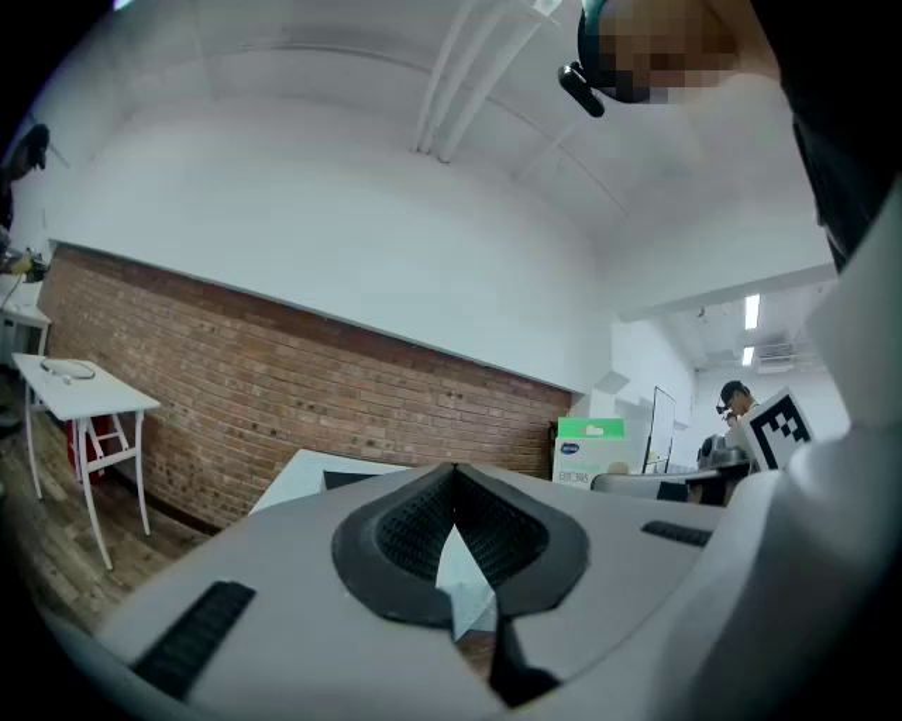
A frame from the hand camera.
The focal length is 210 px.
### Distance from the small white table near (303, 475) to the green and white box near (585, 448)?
The distance is about 91.0 cm.

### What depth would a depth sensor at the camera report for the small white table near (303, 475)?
About 64.9 cm.

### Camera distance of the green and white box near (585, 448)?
About 17.9 cm from the camera.

